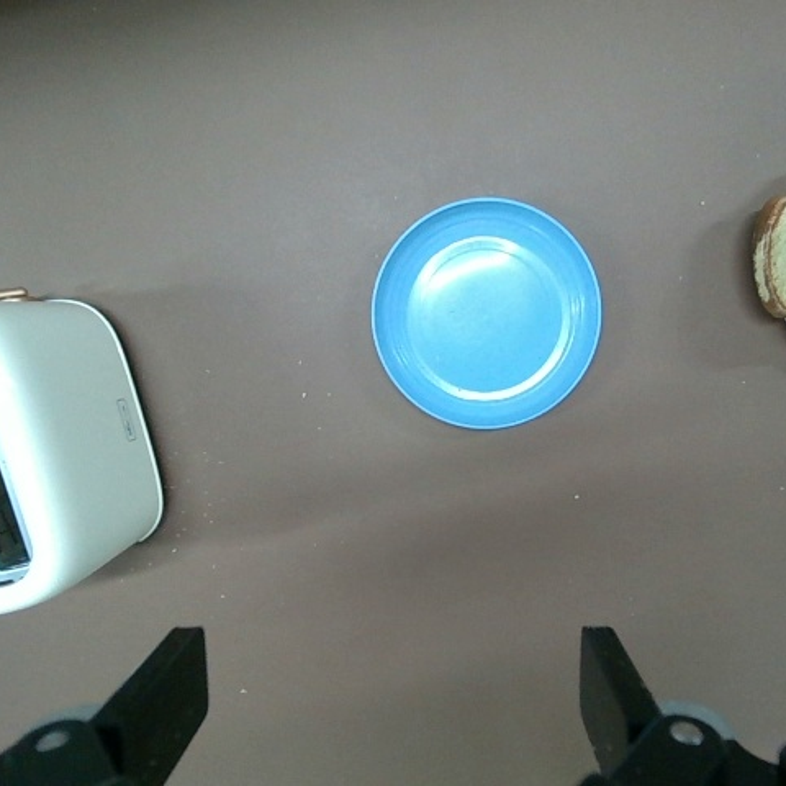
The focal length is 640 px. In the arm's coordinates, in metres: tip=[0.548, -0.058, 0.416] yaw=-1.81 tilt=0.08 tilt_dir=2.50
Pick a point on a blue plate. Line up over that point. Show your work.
Blue plate: pixel (487, 298)
Going straight down, the gripper lands at: (440, 394)
Gap right in the picture ≈ 0.042 m
Gap up in the picture ≈ 0.084 m
Picture right, in the arm's axes = (cos(yaw), sin(yaw)) = (cos(-1.81), sin(-1.81)) = (-0.237, -0.972)
Picture up, in the arm's axes = (-sin(yaw), cos(yaw)) = (0.972, -0.237)
Move = gap right × picture right + gap up × picture up = 0.042 × (-0.237, -0.972) + 0.084 × (0.972, -0.237) = (0.072, -0.061) m
Goal = tip + move = (0.548, -0.058) + (0.072, -0.061) = (0.620, -0.119) m
Length of the move = √(0.072² + (-0.061)²) = 0.094 m
Lined up before the move (within 0.02 m)? 0.094 ≥ 0.02, so no
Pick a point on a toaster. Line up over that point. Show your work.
Toaster: pixel (35, 483)
Going straight down, the gripper lands at: (440, 394)
Gap right in the picture ≈ -0.277 m
Gap up in the picture ≈ -0.035 m
Picture right, in the arm's axes = (cos(yaw), sin(yaw)) = (cos(-1.81), sin(-1.81)) = (-0.237, -0.972)
Picture up, in the arm's axes = (-sin(yaw), cos(yaw)) = (0.972, -0.237)
Move = gap right × picture right + gap up × picture up = -0.277 × (-0.237, -0.972) + (-0.035) × (0.972, -0.237) = (0.032, 0.278) m
Goal = tip + move = (0.548, -0.058) + (0.032, 0.278) = (0.580, 0.220) m
Length of the move = √(0.032² + 0.278²) = 0.280 m
Lined up before the move (within 0.02 m)? 0.280 ≥ 0.02, so no
